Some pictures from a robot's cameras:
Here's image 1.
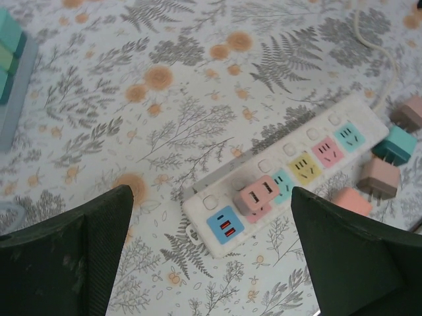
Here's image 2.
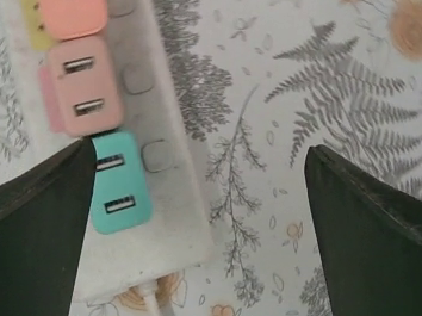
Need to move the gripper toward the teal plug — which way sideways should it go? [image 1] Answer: right
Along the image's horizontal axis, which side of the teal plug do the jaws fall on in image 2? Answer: right
